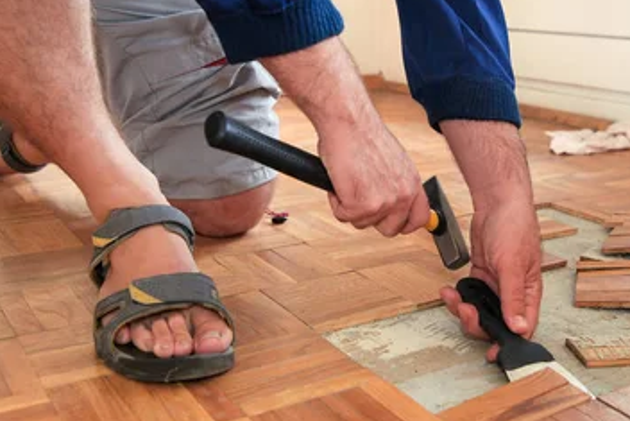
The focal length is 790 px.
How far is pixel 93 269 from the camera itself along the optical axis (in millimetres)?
787

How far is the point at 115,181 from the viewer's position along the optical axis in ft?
2.55

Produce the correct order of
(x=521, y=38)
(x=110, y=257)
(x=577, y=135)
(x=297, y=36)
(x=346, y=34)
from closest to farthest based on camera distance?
1. (x=297, y=36)
2. (x=110, y=257)
3. (x=577, y=135)
4. (x=521, y=38)
5. (x=346, y=34)

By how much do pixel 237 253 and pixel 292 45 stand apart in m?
0.50

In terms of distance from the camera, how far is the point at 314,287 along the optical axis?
3.01 feet

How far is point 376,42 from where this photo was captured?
2793 millimetres

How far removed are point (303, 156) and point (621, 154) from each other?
119cm

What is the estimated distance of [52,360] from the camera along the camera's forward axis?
2.42ft

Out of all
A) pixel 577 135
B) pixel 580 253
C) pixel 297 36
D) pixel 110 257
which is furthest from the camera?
pixel 577 135

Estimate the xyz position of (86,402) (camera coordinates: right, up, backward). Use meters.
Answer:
(-0.18, -0.15, -0.66)

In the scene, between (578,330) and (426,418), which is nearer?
(426,418)

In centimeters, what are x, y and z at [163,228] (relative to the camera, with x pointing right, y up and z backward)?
(-14, -2, -77)

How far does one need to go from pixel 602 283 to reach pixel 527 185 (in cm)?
17

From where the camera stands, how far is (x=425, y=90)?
86 cm

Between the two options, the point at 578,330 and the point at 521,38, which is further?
the point at 521,38

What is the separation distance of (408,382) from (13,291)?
0.49 metres

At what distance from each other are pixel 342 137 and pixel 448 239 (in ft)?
0.60

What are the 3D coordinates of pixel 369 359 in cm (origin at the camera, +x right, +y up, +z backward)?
(5, -14, -74)

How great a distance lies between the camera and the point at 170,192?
3.75ft

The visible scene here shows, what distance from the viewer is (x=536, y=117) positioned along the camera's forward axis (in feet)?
6.90

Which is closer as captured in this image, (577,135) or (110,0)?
(110,0)

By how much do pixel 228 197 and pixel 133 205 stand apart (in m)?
0.35

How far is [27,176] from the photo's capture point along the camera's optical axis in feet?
5.03
